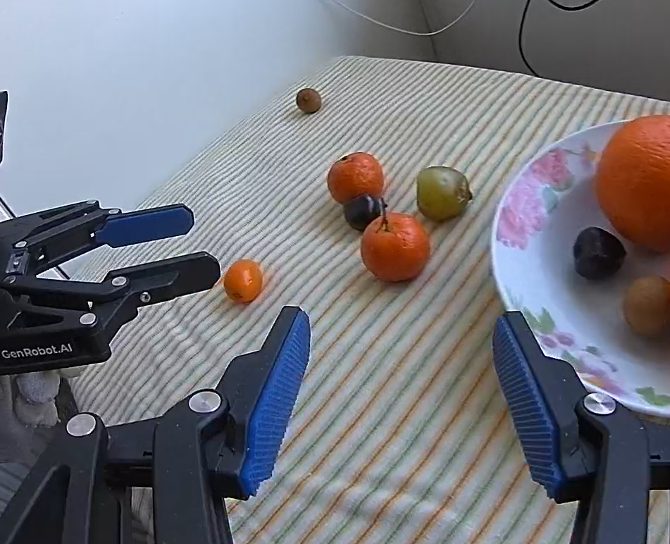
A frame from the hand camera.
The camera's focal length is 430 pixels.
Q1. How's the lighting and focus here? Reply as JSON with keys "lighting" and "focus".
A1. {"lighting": "bright enough to see everything clearly", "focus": "mostly sharp, slightly soft"}

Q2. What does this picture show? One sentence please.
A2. Two black grippers with blue pads over a striped cloth with loose fruit and a flowered plate of fruit on it.

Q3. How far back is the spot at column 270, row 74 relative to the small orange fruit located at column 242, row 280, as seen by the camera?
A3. ~0.211 meters

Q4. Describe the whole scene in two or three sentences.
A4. Several small fruits, including orange ones, a green one and a dark one, are scattered on a striped cloth. A white floral plate on the right holds a large orange fruit, a dark round one and a brown one. Black gripper fingers with blue pads reach in from the bottom, and another similar gripper comes in from the left.

